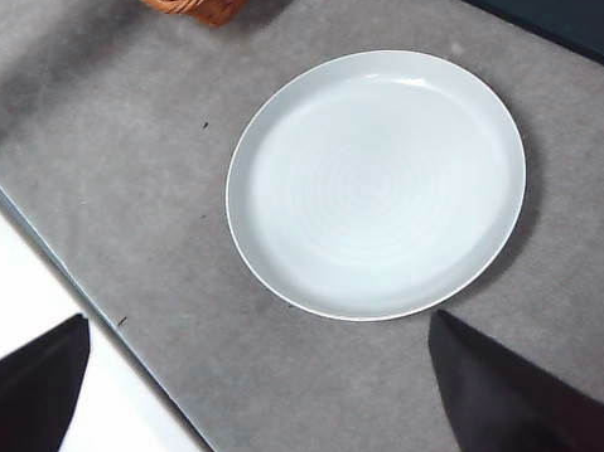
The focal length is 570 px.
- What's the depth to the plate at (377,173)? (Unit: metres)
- About 0.369 meters
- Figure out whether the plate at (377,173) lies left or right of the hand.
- Right
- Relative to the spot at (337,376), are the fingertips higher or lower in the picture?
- Higher
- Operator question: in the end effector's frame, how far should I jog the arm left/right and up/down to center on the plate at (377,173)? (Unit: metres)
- 0.076 meters right, 0.049 meters down
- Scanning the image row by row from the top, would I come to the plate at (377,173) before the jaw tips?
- Yes
